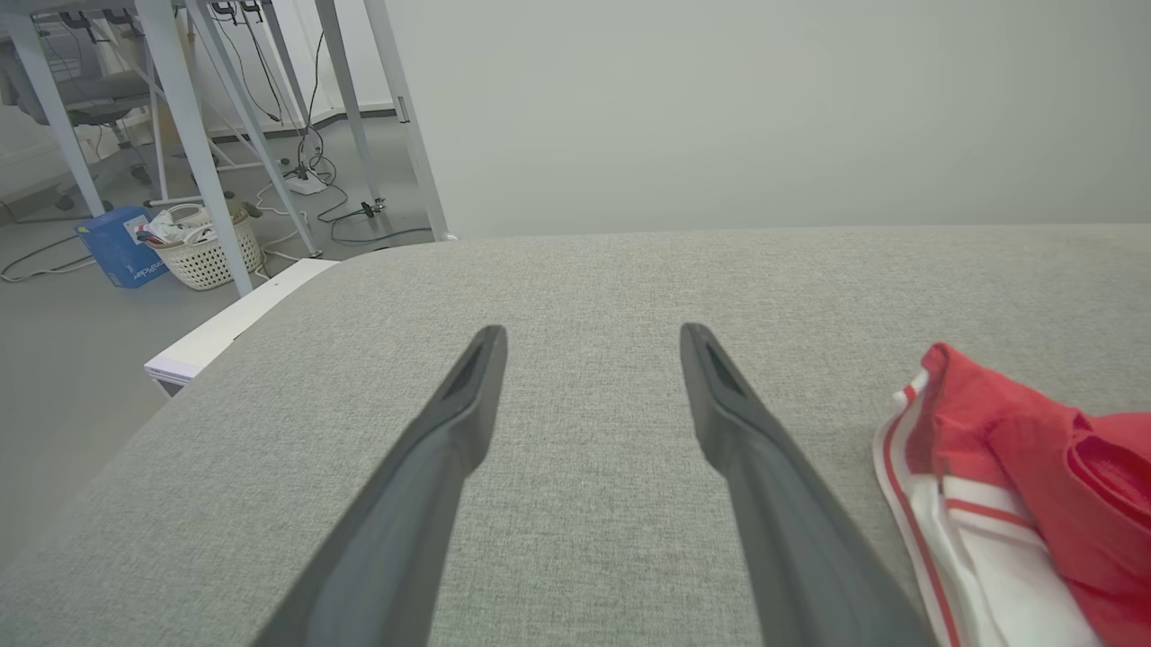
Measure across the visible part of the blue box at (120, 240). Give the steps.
Physical span ≈ 22.5 cm
Edge pixels: (108, 211), (140, 286)
Span in the image = √((140 − 108)² + (286 − 211)²) = 82 px
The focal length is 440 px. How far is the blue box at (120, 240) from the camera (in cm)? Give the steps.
Depth = focal length × physical span ÷ span in the image = 440 × 22.5 ÷ 82 = 120.7 cm
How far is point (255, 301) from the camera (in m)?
0.75
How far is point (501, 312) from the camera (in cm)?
31.7
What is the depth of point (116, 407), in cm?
86.1
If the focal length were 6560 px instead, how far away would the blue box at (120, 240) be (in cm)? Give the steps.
Depth = focal length × physical span ÷ span in the image = 6560 × 22.5 ÷ 82 = 1800.0 cm
